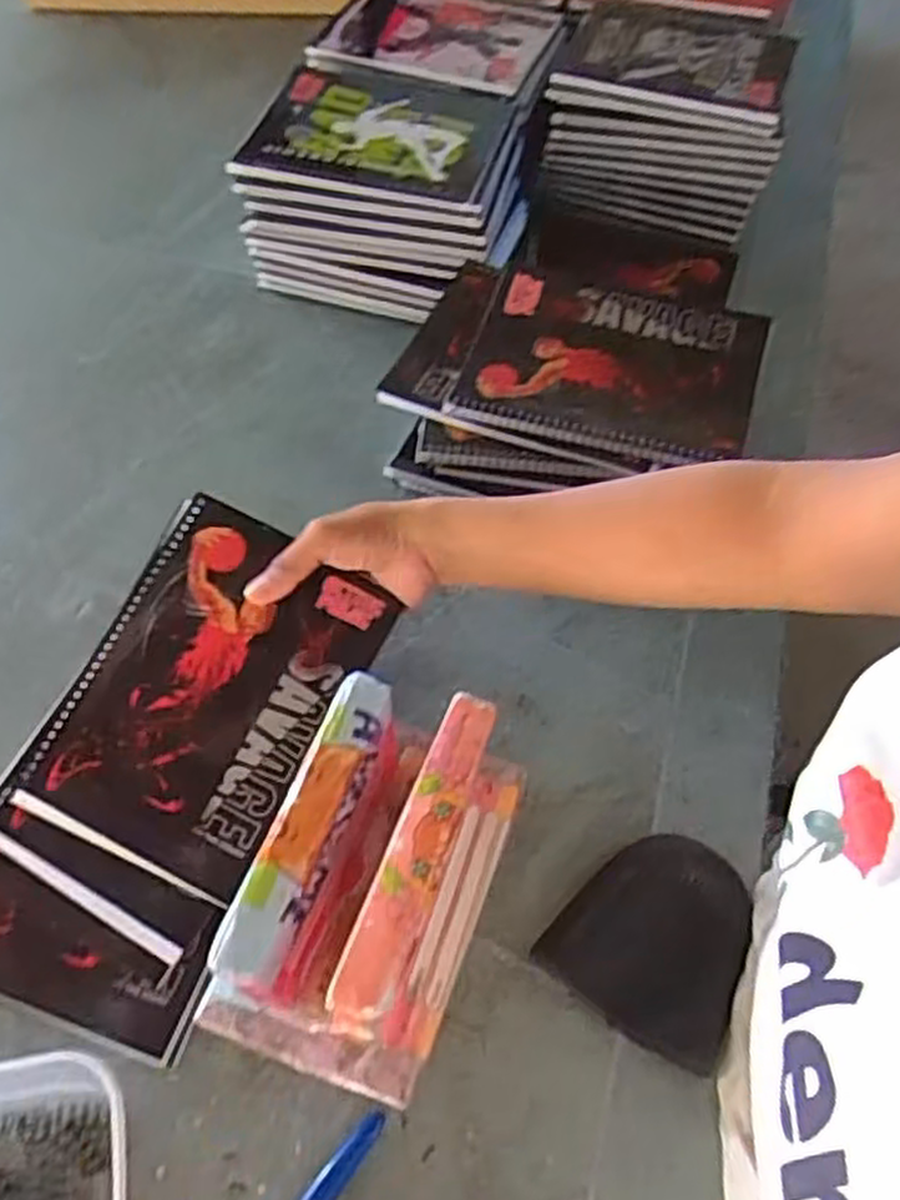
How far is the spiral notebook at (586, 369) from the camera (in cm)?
61.3
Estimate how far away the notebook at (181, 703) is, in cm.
50.9
